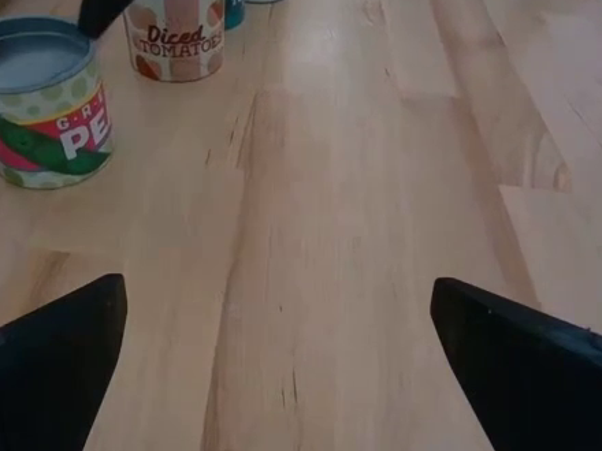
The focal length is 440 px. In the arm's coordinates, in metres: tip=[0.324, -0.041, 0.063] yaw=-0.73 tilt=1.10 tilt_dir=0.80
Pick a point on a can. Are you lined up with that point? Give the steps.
Can: pixel (19, 62)
Going straight down, the gripper lands at: (262, 410)
Gap right in the picture ≈ -0.117 m
Gap up in the picture ≈ 0.134 m
Picture right, in the arm's axes = (cos(yaw), sin(yaw)) = (cos(-0.73), sin(-0.73)) = (0.745, -0.667)
Picture up, in the arm's axes = (-sin(yaw), cos(yaw)) = (0.667, 0.745)
Move = gap right × picture right + gap up × picture up = -0.117 × (0.745, -0.667) + 0.134 × (0.667, 0.745) = (0.002, 0.178) m
Goal = tip + move = (0.324, -0.041) + (0.002, 0.178) = (0.326, 0.137) m
Length of the move = √(0.002² + 0.178²) = 0.178 m
Lined up (within 0.02 m)? 0.178 ≥ 0.02, so no
